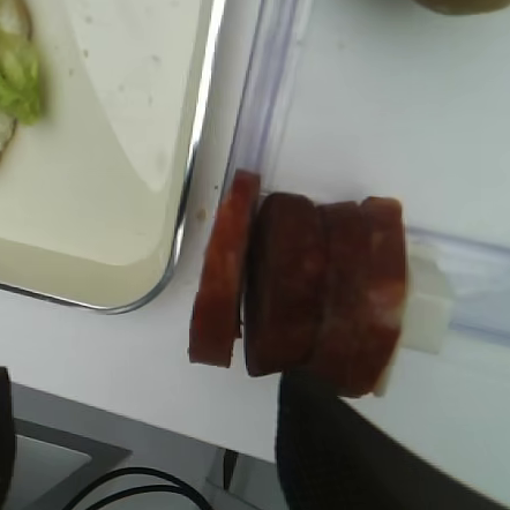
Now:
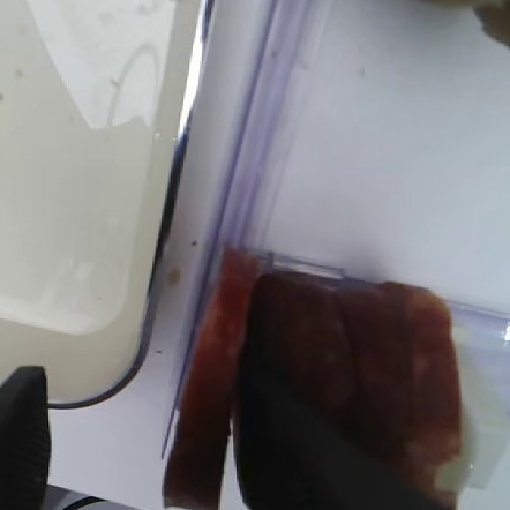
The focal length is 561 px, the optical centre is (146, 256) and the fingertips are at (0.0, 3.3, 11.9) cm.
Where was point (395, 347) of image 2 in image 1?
[359, 229]
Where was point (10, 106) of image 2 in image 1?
[78, 80]
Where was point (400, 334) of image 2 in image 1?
[363, 220]
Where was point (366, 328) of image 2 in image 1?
[339, 219]
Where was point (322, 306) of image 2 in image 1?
[306, 208]
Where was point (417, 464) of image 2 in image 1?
[372, 307]
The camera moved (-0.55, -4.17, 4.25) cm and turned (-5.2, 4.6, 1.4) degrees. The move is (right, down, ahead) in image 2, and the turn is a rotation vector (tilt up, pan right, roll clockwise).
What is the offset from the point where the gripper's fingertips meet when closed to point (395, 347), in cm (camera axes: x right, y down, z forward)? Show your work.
Match in image 1: (359, 229)
Lens distortion: small
Corrected for the turn = (359, 229) rotated by (5.2, -4.6, -1.4) degrees = (309, 174)
Shift in y = 174 − 347 = -173 px
Pixels from centre = 174 − 256 = -82 px
Depth = (focal length × move down − pixels from centre × move ahead) / shift = (561 × (-4.17) − (-82) × 4.25) / (-173) = (-2339.37 − (-348.5)) / (-173) = -1990.87 / (-173) = 11.5 cm
Right of the camera = (x − centre x) × depth / focal length = (395 − 146) × 11.5 / 561 = 5.1 cm
Down from the camera = (y − centre y) × depth / focal length = (347 − 256) × 11.5 / 561 = 1.9 cm
Offset = (right, down, depth) − fingertips = (5.1, 1.9, 11.5) − (0.0, 3.3, 11.9) = (5.1, -1.4, -0.4) cm
Would closing now pinch that exact spot? no
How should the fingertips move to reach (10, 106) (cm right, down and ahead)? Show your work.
Match in image 1: (78, 80)
Lens distortion: small
Corrected for the turn = (78, 80) rotated by (5.2, -4.6, -1.4) degrees = (23, 22)
Shift in y = 22 − 106 = -84 px
Pixels from centre = 22 − 256 = -234 px
Depth = (focal length × move down − pixels from centre × move ahead) / shift = (561 × (-4.17) − (-234) × 4.25) / (-84) = (-2339.37 − (-994.5)) / (-84) = -1344.87 / (-84) = 16.0 cm
Right of the camera = (x − centre x) × depth / focal length = (10 − 146) × 16.0 / 561 = -3.9 cm
Down from the camera = (y − centre y) × depth / focal length = (106 − 256) × 16.0 / 561 = -4.3 cm
Offset = (right, down, depth) − fingertips = (-3.9, -4.3, 16.0) − (0.0, 3.3, 11.9) = (-3.9, -7.6, 4.1) cm
Would closing now pinch that exact spot? no
